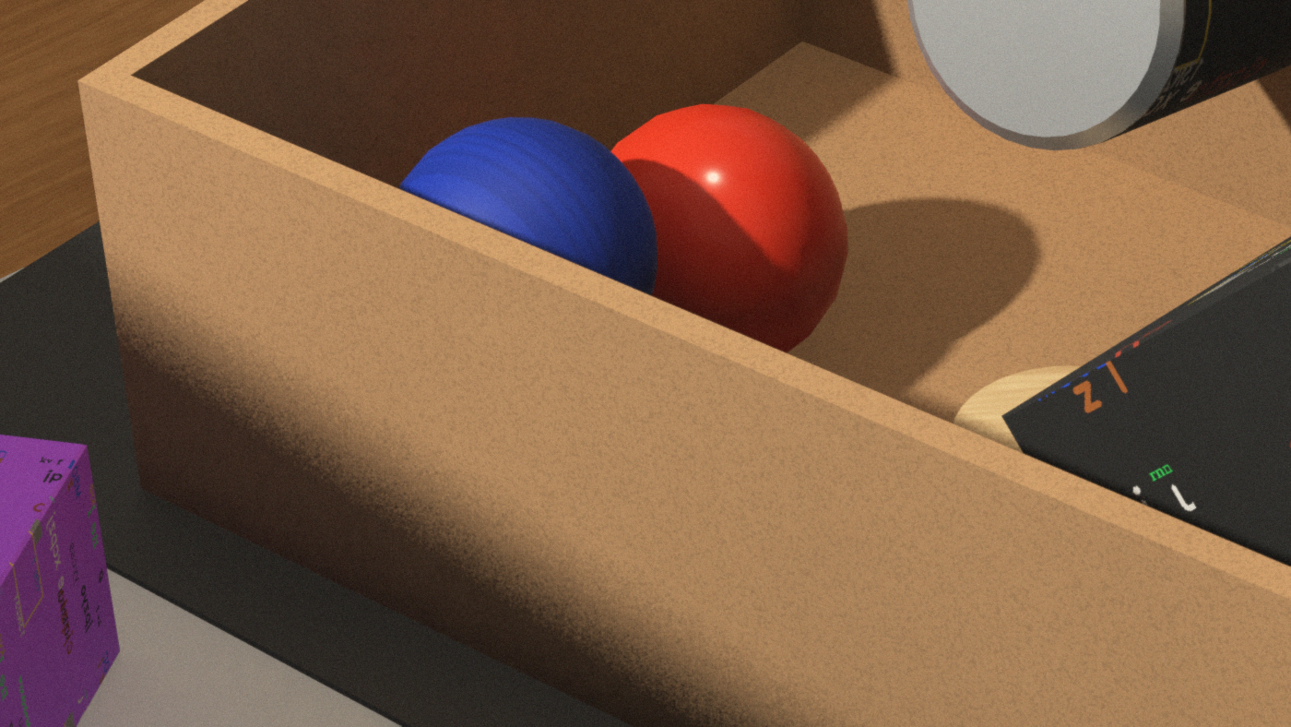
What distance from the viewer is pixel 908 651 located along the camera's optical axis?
117.4 centimetres

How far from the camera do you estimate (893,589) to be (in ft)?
3.829

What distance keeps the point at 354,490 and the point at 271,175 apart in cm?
8.5

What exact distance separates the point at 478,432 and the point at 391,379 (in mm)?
27

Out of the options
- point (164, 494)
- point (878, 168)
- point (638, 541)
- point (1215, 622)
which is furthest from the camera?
point (878, 168)

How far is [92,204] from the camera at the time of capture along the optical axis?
5.940 ft

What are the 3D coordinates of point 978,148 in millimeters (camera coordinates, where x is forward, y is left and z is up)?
(1439, -89, 57)

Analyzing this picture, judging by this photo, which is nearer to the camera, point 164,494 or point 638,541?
point 638,541

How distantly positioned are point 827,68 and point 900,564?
339 mm

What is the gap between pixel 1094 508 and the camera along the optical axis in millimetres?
1113

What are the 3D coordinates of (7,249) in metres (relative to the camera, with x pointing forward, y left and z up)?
(1.795, 0.211, 0.038)

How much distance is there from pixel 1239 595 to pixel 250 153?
0.908 ft

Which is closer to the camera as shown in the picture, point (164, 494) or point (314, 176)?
point (314, 176)

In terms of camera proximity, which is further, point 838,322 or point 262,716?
point 838,322

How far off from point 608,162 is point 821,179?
0.069 m

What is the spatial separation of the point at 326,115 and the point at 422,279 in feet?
0.411

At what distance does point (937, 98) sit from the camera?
146.1 cm

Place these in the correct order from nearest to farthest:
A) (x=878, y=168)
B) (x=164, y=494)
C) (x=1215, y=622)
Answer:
1. (x=1215, y=622)
2. (x=164, y=494)
3. (x=878, y=168)

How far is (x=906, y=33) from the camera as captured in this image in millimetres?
1460

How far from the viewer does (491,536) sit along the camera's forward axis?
1.257 meters

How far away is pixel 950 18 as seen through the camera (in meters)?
1.267

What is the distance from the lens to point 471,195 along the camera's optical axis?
1.277 metres

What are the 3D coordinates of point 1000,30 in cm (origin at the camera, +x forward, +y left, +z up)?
(126.0, -8.2, 7.7)
